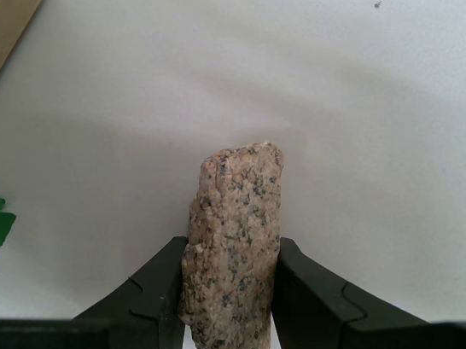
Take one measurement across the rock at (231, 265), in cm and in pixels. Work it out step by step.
True span: about 2.5 cm
Edge pixels: (182, 261), (273, 270)
Span in pixels = sqrt((273 - 182)^2 + (270 - 261)^2) = 91 px
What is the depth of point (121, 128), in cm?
12.4
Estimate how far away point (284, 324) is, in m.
0.086
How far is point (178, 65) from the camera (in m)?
0.128
